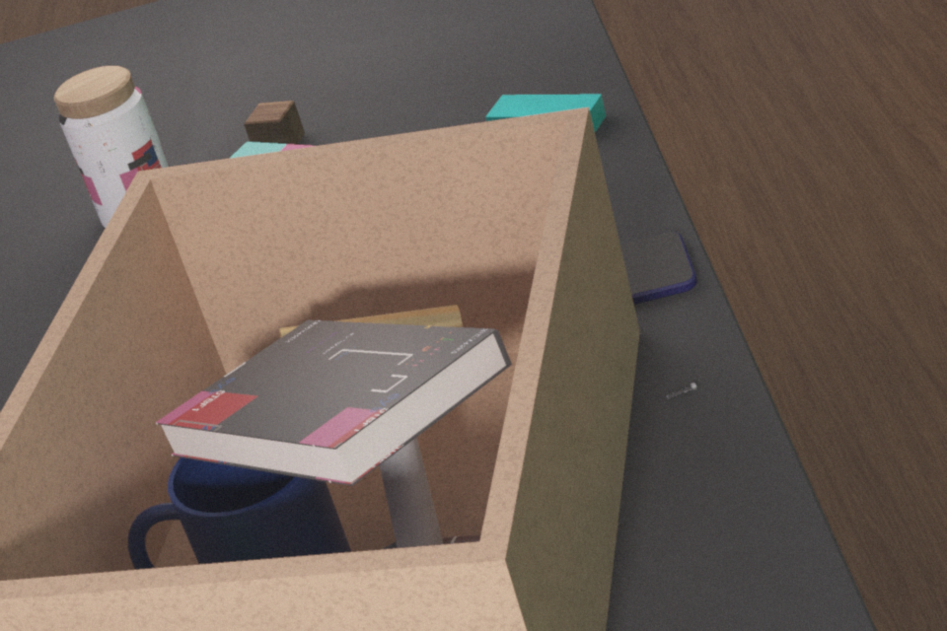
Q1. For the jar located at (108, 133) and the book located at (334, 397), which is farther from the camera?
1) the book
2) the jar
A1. 2

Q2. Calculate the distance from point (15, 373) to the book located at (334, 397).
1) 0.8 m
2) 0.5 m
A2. 2

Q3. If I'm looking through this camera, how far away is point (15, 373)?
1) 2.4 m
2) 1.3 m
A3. 2

